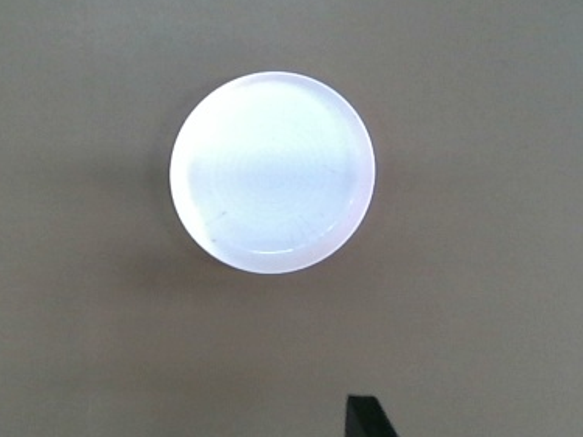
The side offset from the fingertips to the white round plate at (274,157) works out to 7.0 cm to the right.
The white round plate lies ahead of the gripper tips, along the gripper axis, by 39.8 cm.
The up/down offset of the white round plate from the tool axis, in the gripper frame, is 4.4 cm up.
